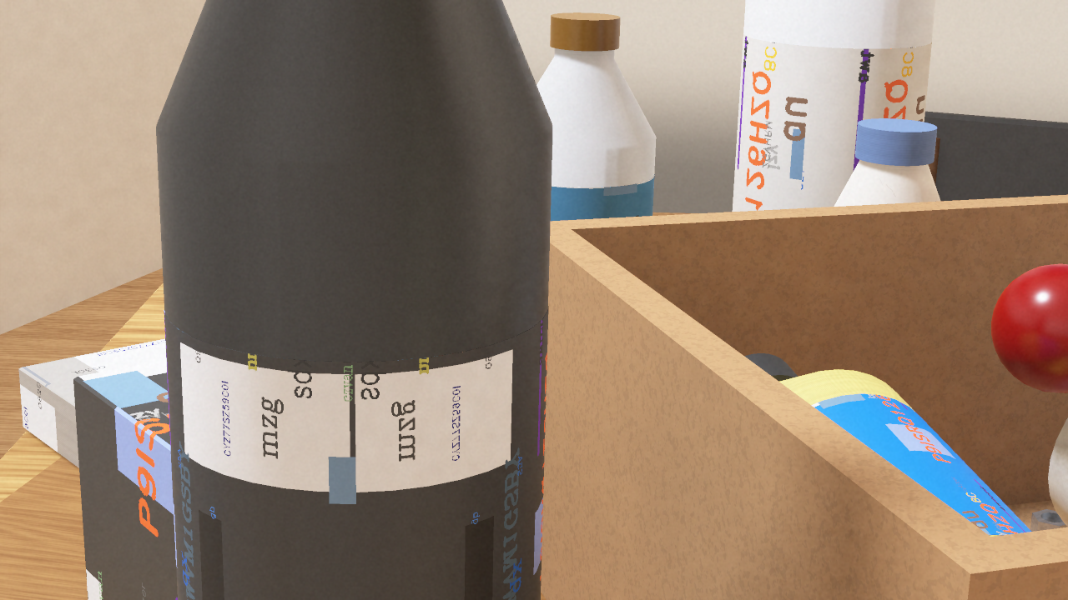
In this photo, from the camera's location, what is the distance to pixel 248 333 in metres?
0.271

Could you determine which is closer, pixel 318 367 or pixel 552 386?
pixel 318 367

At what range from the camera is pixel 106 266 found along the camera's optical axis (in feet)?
13.273

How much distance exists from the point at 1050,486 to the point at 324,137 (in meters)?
0.315

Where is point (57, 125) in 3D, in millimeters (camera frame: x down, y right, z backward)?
(-435, -1184, -3788)

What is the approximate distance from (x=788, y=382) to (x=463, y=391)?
0.160m

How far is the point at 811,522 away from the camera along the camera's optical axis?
1.039 feet

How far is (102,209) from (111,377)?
12.237 feet

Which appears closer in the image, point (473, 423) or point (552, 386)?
point (473, 423)

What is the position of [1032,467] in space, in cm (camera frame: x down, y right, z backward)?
(6.3, 18.8, -57.5)

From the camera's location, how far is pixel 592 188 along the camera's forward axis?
0.644 metres

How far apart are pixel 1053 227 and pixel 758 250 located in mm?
116

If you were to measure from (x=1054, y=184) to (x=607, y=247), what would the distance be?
1533mm

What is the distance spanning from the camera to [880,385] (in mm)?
419

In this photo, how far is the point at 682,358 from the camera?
0.377 metres

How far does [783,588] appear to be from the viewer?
1.088 feet

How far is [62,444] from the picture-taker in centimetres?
60.4

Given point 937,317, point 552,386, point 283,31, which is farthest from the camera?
point 937,317

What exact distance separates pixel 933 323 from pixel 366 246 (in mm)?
328

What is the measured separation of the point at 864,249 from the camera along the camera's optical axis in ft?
1.726

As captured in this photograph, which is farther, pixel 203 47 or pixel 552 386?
pixel 552 386

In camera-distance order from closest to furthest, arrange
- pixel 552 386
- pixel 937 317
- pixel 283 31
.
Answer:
pixel 283 31 → pixel 552 386 → pixel 937 317

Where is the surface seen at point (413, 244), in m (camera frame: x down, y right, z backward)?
(-0.010, -0.021, -0.266)
